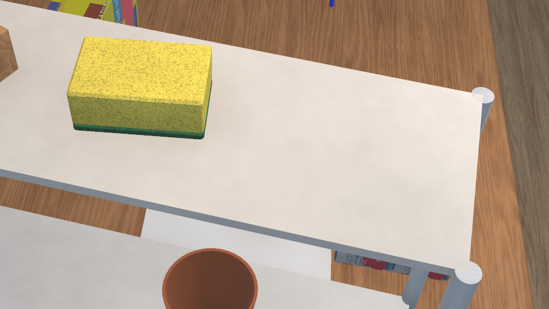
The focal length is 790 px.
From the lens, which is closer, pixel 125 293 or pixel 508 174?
pixel 125 293

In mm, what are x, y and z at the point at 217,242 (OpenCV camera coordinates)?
(-64, 99, 890)

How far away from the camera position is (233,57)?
0.63 metres

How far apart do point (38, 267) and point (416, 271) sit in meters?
0.40

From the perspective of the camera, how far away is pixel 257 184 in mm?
544

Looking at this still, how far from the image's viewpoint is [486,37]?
1145 millimetres

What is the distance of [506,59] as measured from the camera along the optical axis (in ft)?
7.11

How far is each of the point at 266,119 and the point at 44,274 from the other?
1.259ft

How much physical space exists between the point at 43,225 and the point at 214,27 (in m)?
0.40

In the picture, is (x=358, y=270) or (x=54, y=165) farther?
(x=358, y=270)

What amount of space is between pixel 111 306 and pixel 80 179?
318 mm

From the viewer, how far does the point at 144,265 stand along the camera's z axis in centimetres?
85.6

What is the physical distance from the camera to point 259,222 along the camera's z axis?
1.718 feet

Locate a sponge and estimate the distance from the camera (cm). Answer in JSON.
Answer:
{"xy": [141, 87], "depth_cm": 54.5}

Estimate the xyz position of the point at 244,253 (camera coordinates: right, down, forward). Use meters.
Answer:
(-0.034, 0.110, 0.883)

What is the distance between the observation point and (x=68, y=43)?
626mm

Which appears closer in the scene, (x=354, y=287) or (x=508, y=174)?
(x=354, y=287)

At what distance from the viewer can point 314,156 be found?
563 mm
